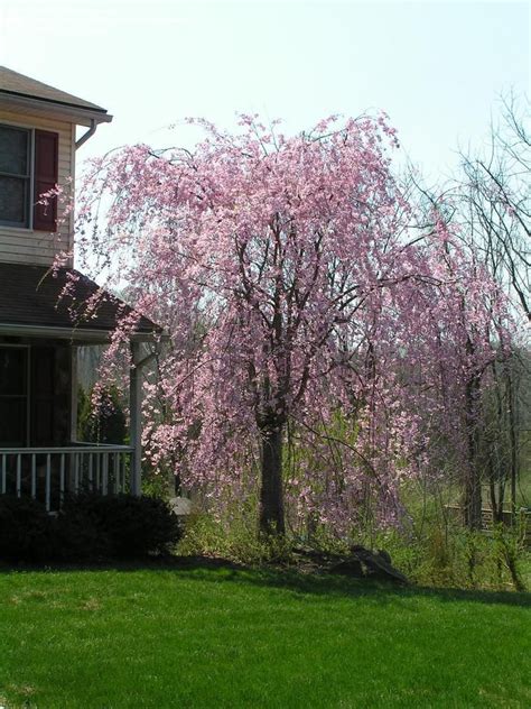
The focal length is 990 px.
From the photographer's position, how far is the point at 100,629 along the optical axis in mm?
7074

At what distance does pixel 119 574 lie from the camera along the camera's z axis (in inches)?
363

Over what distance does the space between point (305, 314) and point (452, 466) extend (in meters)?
6.59

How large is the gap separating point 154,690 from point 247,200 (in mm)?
5675

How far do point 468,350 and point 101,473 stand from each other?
16.3ft

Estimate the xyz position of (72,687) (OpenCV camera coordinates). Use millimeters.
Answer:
(-1117, 1919, 5727)

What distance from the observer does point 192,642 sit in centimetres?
682

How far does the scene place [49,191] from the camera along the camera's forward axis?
1195cm

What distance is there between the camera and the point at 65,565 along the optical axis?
9789 mm

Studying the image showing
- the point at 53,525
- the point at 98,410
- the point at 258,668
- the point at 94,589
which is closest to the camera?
the point at 258,668

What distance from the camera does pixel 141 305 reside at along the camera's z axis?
10789mm

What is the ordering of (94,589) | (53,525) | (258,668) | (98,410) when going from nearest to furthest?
(258,668) < (94,589) < (53,525) < (98,410)

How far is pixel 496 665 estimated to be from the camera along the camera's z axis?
676cm

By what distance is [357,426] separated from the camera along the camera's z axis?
37.3 ft

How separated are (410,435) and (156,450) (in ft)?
26.0

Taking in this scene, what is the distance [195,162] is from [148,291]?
1.59 meters

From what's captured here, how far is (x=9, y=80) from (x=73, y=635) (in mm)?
8369

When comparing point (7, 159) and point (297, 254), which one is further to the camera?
point (7, 159)

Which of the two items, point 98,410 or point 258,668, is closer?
point 258,668

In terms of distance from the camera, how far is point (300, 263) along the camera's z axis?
10.2m

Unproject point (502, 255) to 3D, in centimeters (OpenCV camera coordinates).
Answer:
(508, -213, 2125)

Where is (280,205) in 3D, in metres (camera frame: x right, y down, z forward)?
(0.15, -1.50, 10.04)
